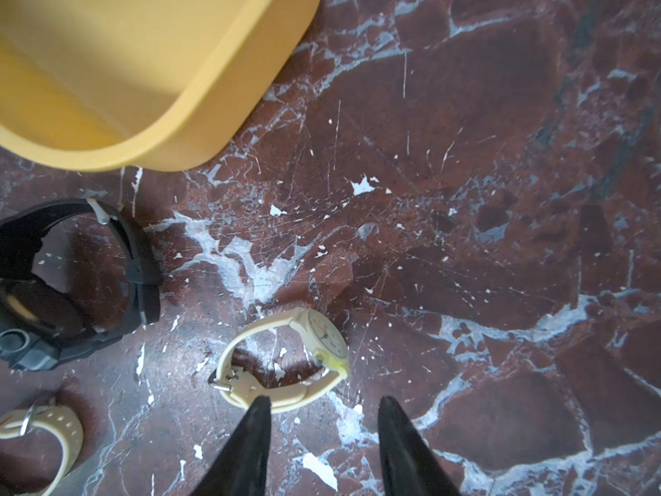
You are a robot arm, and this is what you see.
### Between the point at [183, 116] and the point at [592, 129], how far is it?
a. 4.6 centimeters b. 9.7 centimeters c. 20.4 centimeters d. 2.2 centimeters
c

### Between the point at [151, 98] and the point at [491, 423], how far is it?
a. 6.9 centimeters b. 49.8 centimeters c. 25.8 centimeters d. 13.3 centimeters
c

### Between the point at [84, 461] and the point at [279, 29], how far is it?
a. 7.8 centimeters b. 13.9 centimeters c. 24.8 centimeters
c

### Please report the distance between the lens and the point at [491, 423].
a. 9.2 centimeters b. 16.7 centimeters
b

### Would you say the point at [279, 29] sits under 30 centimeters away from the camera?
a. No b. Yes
b

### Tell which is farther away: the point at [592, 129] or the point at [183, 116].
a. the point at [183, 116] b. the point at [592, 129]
b

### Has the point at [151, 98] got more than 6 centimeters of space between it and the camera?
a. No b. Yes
b

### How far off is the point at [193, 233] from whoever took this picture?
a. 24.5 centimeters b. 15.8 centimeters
b

